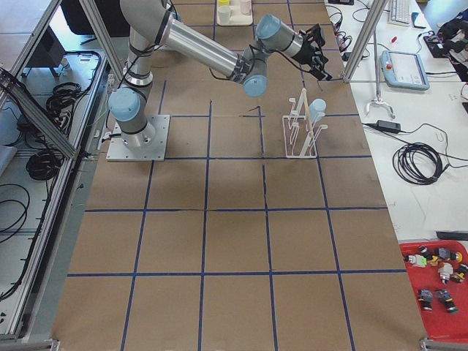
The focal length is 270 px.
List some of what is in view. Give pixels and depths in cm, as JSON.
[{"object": "black power adapter brick", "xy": [387, 126], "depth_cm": 133.2}, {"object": "white keyboard", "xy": [398, 14], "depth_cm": 176.7}, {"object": "coiled black cable", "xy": [414, 163], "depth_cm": 122.5}, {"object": "red parts bin", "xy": [437, 270], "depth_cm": 99.9}, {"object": "aluminium frame post", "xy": [360, 44], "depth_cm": 121.9}]
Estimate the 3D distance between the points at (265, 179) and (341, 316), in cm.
54.9
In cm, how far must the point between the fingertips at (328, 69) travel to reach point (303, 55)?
15.1
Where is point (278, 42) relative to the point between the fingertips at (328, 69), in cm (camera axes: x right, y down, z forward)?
-21.0, -3.6, -13.8
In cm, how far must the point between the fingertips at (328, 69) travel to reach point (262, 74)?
31.7
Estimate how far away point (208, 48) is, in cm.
79.3
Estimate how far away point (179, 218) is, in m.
1.048
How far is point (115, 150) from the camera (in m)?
1.184
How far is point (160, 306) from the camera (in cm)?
89.7
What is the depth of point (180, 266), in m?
0.957
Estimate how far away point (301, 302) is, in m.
0.896
